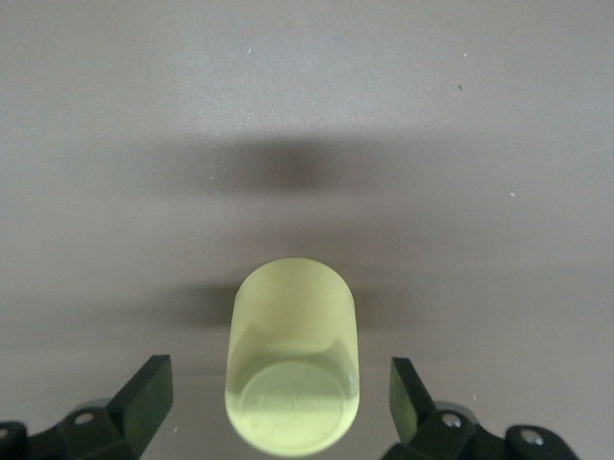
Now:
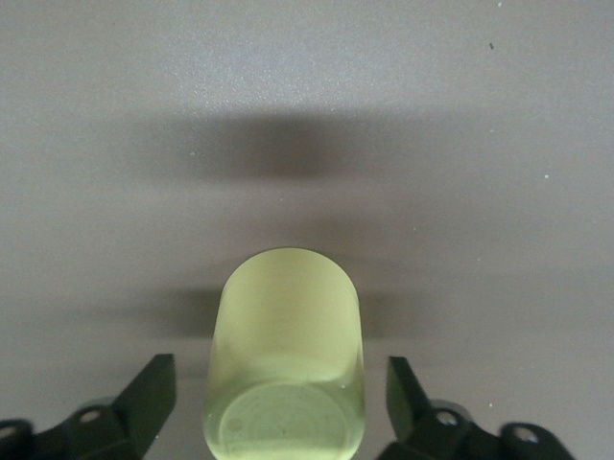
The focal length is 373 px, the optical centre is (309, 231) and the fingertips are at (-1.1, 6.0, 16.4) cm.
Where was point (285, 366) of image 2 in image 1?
[291, 353]
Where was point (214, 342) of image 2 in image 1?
[231, 335]
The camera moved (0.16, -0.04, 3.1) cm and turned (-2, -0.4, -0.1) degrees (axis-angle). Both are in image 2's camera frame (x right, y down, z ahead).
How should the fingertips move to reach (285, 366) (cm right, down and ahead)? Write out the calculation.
Match in image 1: (291, 353)
Lens distortion: small
With the camera's turn undone = (291, 353) rotated by (2, 0.4, 0.1) degrees = (294, 339)
Disparity in y = 339 - 366 = -27 px
Pixels from centre = 339 - 231 = 108 px
Depth = (focal length * move down - pixels from centre * move ahead) / disparity = (373 * (-0.04) - 108 * 3.1) / (-27) = (-14.92 - 334.8) / (-27) = -349.72 / (-27) = 13.0 cm
Right of the camera = (x - centre x) * depth / focal length = (285 - 309) * 13.0 / 373 = -0.8 cm
Down from the camera = (y - centre y) * depth / focal length = (366 - 231) * 13.0 / 373 = 4.7 cm
From the fingertips = (right, down, depth) - fingertips = (-0.8, 4.7, 13.0) - (-1.1, 6.0, 16.4) = (0.3, -1.3, -3.4) cm
Would the fingertips close on that exact spot? maybe
